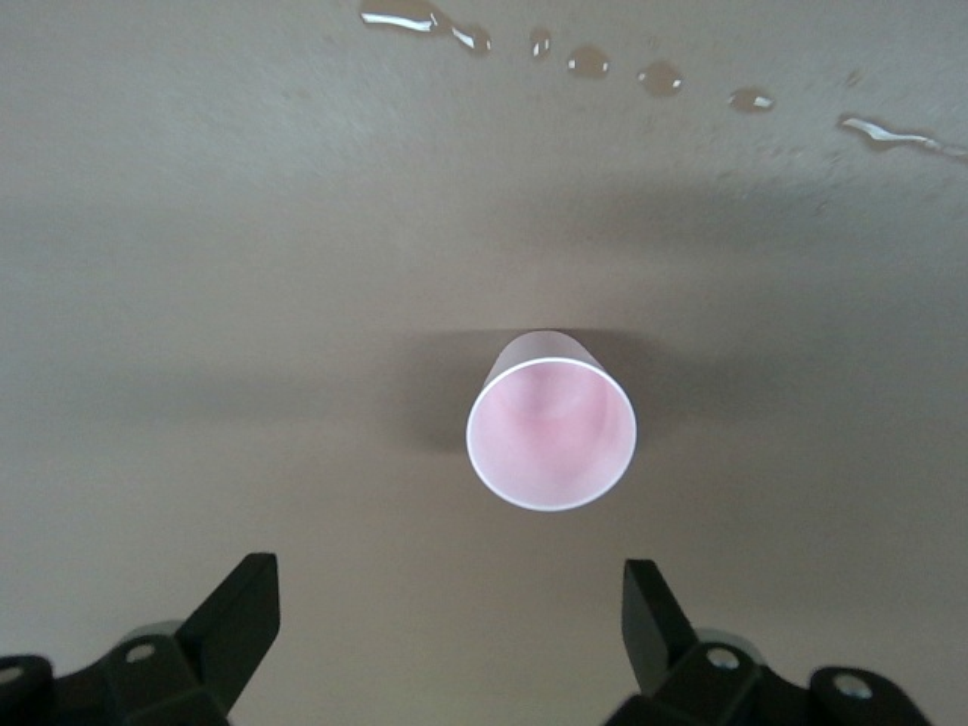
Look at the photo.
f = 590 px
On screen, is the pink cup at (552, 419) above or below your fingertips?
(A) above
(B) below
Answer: A
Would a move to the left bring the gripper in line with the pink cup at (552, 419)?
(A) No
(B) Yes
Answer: A
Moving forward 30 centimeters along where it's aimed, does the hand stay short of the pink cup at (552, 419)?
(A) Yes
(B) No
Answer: B
